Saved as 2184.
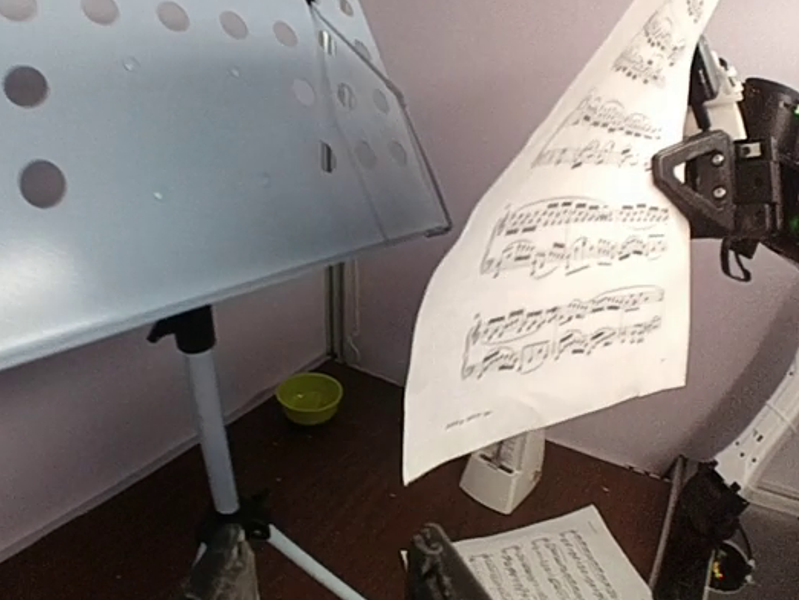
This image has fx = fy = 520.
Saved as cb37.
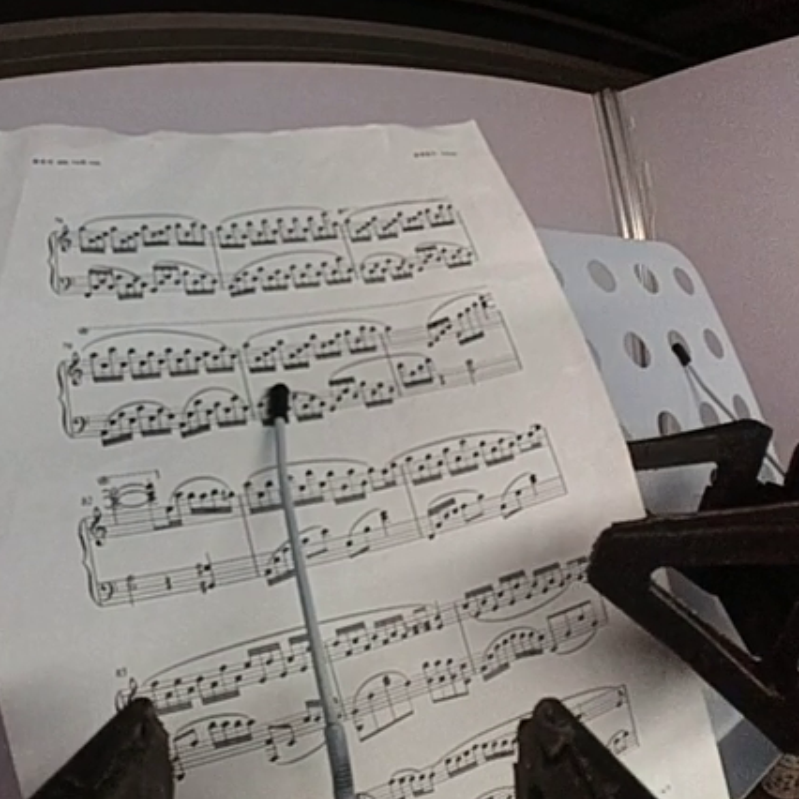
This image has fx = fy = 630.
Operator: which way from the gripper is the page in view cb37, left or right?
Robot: left
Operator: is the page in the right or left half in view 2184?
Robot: right
